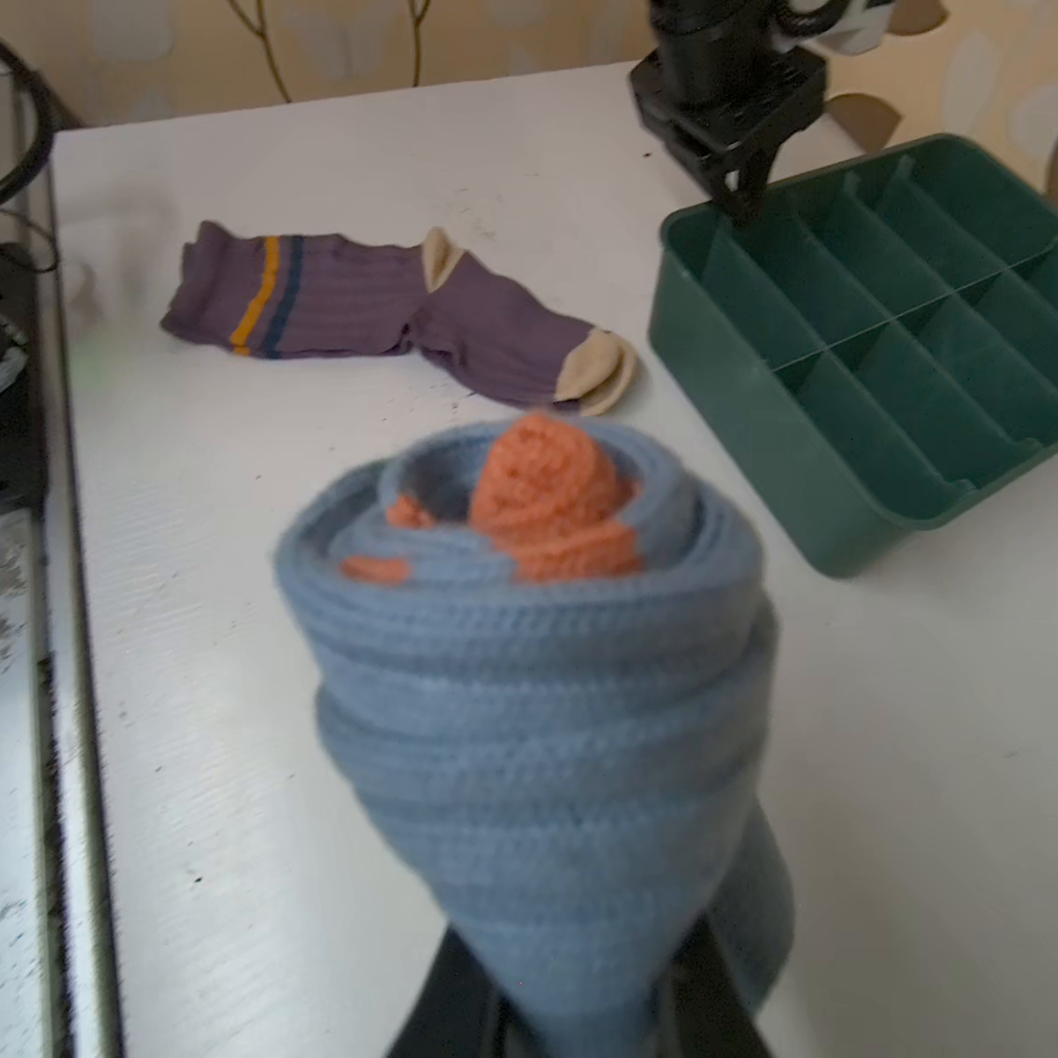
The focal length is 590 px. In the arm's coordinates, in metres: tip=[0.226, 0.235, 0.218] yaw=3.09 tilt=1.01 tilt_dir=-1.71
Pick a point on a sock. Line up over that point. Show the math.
Sock: at (285, 295)
Where the gripper would land: (500, 876)
Error right in the picture ≈ -0.168 m
Error up in the picture ≈ 0.327 m
Picture right, in the arm's axes = (cos(yaw), sin(yaw)) = (cos(3.09), sin(3.09)) = (-0.999, 0.052)
Picture up, in the arm's axes = (-sin(yaw), cos(yaw)) = (-0.052, -0.999)
Move = error right × picture right + error up × picture up = -0.168 × (-0.999, 0.052) + 0.327 × (-0.052, -0.999) = (0.151, -0.335) m
New position = tip + move = (0.226, 0.235) + (0.151, -0.335) = (0.377, -0.100) m
Distance to move = √(0.151² + (-0.335)²) = 0.367 m
Lined up already (within 0.02 m)? 0.367 ≥ 0.02, so no
